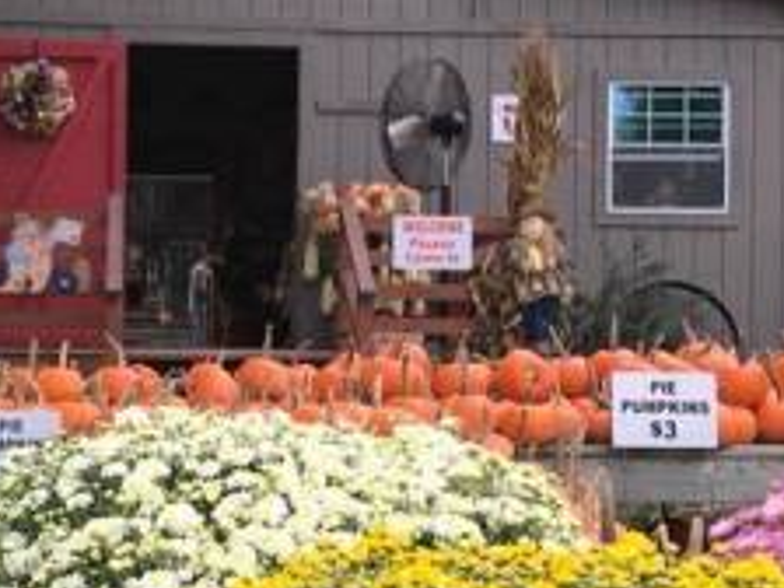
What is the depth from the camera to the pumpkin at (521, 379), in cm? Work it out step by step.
Edge pixels: (493, 377), (556, 377)
Real size across the line of sight ~ 22.5 cm
Size in the image = 556 - 493 = 63 px
Focal length ~ 2220 px
Depth = focal length * real size / size in the image = 2220 * 22.5 / 63 = 792.9 cm
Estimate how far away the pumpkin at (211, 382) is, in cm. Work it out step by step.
Edge pixels: (183, 385), (239, 385)
Real size across the line of sight ~ 20.2 cm
Size in the image = 239 - 183 = 56 px
Depth = focal length * real size / size in the image = 2220 * 20.2 / 56 = 800.8 cm
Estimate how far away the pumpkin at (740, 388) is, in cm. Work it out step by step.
Edge pixels: (717, 384), (772, 384)
Real size across the line of sight ~ 19.6 cm
Size in the image = 772 - 717 = 55 px
Depth = focal length * real size / size in the image = 2220 * 19.6 / 55 = 791.1 cm
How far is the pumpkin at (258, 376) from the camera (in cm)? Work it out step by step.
Edge pixels: (234, 375), (288, 375)
Real size across the line of sight ~ 19.7 cm
Size in the image = 288 - 234 = 54 px
Depth = focal length * real size / size in the image = 2220 * 19.7 / 54 = 809.9 cm
